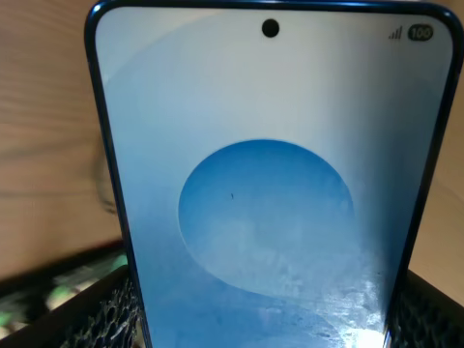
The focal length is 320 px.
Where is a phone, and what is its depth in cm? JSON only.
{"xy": [273, 101], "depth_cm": 6.6}
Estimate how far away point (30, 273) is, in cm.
34.4
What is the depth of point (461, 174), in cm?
83.7
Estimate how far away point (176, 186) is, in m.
0.075
